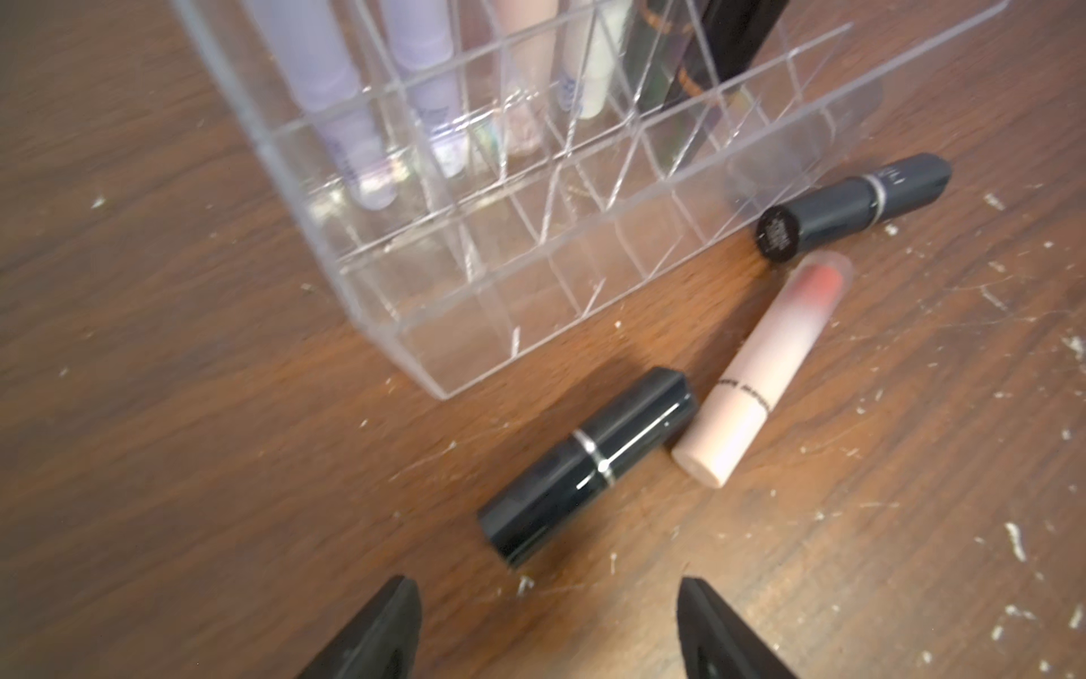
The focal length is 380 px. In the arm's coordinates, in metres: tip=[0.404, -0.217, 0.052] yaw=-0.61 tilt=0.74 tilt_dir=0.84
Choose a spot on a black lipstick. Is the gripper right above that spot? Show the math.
Black lipstick: pixel (587, 464)
Where the gripper would land: (533, 559)
Error right in the image ~ 0.015 m
Error up in the image ~ 0.028 m
Image right, in the arm's axes = (cos(yaw), sin(yaw)) = (cos(-0.61), sin(-0.61)) = (0.820, -0.573)
Image up, in the arm's axes = (-sin(yaw), cos(yaw)) = (0.573, 0.820)
Move = error right * image right + error up * image up = 0.015 * (0.820, -0.573) + 0.028 * (0.573, 0.820) = (0.028, 0.014) m
Goal = tip + move = (0.404, -0.217) + (0.028, 0.014) = (0.432, -0.203) m
Length of the move = sqrt(0.028**2 + 0.014**2) = 0.031 m
Lined up (within 0.02 m)? 0.031 >= 0.02, so no
